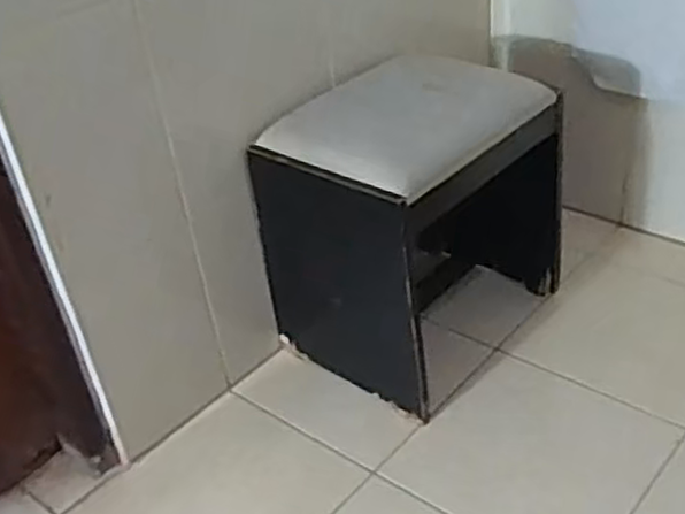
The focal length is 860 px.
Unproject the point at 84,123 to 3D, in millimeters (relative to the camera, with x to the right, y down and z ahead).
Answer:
(-400, -206, 1339)

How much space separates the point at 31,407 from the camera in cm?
162.3

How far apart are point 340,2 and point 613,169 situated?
764mm

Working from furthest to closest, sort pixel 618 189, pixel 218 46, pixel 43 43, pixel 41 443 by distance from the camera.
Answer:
1. pixel 618 189
2. pixel 41 443
3. pixel 218 46
4. pixel 43 43

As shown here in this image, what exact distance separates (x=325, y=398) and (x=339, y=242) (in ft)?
1.134

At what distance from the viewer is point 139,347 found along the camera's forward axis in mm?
1560

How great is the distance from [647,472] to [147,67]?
109.5 cm

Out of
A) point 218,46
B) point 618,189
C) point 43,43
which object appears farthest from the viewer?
point 618,189

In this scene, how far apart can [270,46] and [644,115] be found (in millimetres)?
859

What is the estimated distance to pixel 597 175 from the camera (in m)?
2.010

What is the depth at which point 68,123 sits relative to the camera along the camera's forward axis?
4.329 feet

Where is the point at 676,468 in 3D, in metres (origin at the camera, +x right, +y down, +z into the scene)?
(0.582, 0.368, 1.478)

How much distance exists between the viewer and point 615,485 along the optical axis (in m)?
1.479

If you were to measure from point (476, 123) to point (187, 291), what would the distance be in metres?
0.609

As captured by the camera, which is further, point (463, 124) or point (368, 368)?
point (368, 368)

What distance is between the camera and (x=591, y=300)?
1929 millimetres

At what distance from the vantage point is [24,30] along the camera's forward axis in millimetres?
1219

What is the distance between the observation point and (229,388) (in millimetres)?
1728

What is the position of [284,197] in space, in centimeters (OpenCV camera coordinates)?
(-10.8, -11.1, 159.4)

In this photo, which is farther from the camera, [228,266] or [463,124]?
[228,266]

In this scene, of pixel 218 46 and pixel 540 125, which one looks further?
pixel 540 125

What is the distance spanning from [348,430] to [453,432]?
19.8 centimetres

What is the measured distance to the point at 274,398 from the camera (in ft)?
5.632
